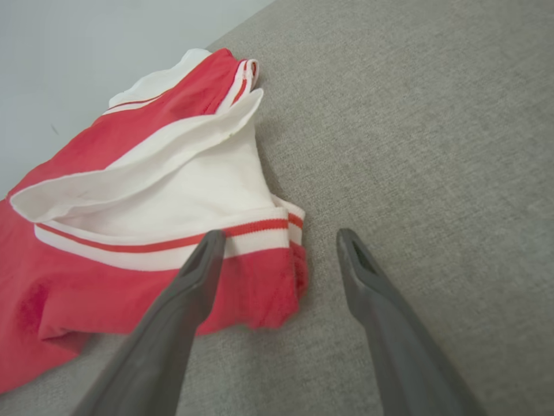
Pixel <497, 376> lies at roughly three inches from the camera.
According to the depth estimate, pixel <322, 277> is four inches from the camera.
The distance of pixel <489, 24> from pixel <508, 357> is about six inches.
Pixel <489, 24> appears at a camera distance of five inches.
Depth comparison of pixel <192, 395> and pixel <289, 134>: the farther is pixel <289, 134>.
